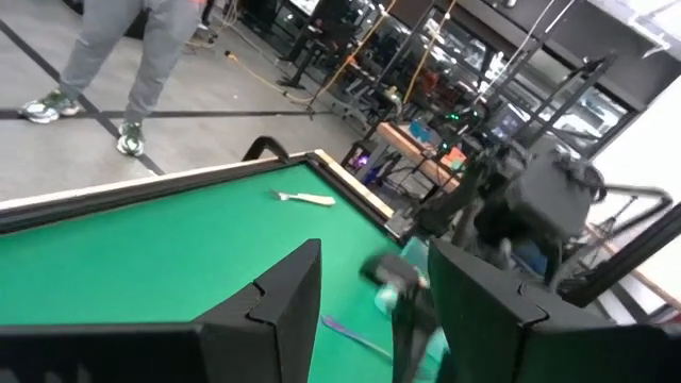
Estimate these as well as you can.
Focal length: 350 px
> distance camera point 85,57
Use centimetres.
The depth is 163.5cm.
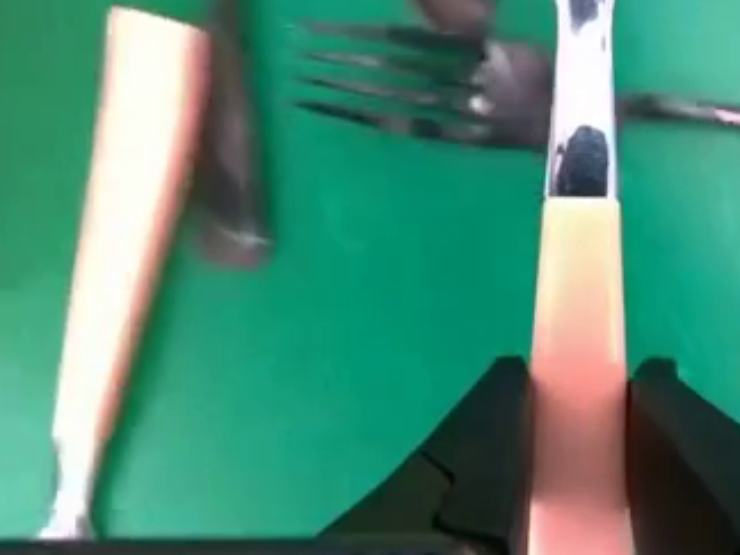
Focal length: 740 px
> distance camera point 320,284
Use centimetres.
The depth is 19.4cm.
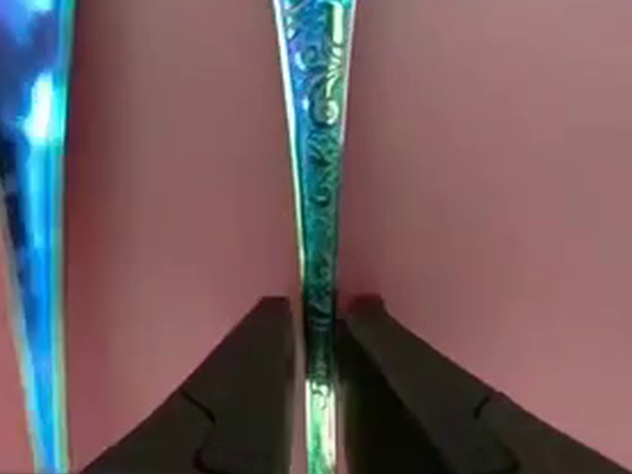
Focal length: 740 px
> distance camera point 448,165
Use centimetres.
The depth is 10.2cm.
